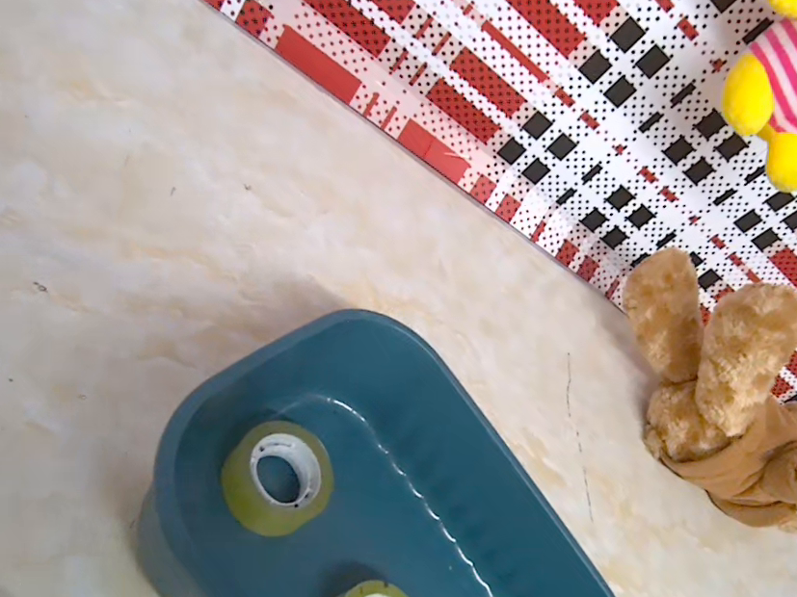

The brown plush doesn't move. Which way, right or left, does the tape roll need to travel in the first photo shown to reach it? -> right
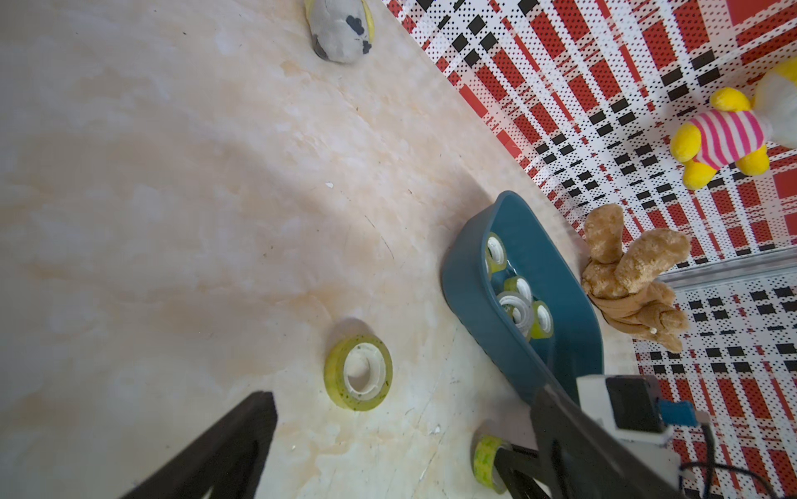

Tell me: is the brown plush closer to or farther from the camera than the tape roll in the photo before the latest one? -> farther
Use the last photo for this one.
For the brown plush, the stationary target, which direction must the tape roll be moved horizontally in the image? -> right
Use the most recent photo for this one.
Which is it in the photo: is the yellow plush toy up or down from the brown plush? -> up
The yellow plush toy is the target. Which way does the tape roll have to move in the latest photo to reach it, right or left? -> right
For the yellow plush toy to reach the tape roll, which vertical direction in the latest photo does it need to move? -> down
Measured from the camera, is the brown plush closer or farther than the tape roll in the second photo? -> farther
